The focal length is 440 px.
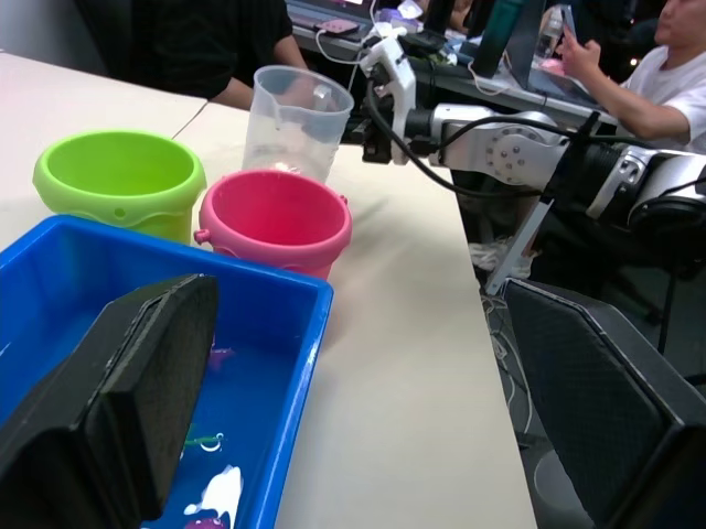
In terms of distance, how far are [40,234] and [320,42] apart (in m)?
0.950

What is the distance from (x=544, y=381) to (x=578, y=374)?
12mm

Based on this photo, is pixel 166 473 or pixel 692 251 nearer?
pixel 166 473

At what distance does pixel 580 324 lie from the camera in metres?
0.068

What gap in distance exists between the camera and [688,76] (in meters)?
1.048

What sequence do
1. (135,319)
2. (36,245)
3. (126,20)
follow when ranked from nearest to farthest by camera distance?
1. (135,319)
2. (36,245)
3. (126,20)

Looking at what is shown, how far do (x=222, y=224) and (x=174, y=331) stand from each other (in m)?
0.214

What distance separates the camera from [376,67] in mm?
362

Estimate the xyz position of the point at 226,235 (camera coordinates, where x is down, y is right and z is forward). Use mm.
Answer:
(-21, -75, 269)

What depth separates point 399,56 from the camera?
36.0 cm

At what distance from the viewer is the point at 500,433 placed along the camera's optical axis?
298 millimetres

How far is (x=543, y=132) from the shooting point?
1.097ft

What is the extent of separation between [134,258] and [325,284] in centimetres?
12.1

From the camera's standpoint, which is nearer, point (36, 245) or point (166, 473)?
point (166, 473)

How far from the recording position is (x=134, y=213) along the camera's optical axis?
0.271 m

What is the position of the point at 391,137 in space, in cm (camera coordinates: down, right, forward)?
(-11.1, 3.6, 36.5)

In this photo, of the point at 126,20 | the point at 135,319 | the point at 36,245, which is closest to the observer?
the point at 135,319

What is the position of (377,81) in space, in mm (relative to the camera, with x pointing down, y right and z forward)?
(-161, 26, 369)

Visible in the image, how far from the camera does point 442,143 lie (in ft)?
1.185

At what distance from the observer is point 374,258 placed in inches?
16.81

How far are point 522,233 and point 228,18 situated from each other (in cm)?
101.1

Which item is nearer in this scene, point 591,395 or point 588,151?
point 591,395

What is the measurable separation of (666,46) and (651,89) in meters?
0.107
